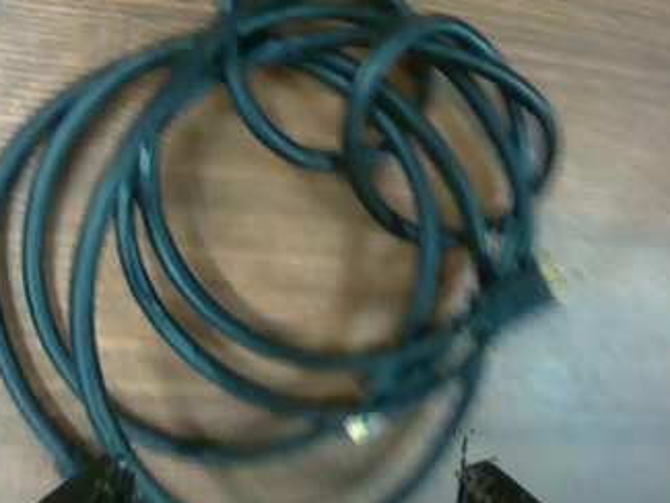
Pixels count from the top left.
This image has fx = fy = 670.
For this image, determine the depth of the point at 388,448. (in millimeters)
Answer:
206mm.
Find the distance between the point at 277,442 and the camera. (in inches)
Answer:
7.6in.
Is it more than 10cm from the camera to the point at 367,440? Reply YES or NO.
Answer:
YES.
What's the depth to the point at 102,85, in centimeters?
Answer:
17.3cm.
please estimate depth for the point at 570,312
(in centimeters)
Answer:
22.6cm.
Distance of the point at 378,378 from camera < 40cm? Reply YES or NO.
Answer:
YES.
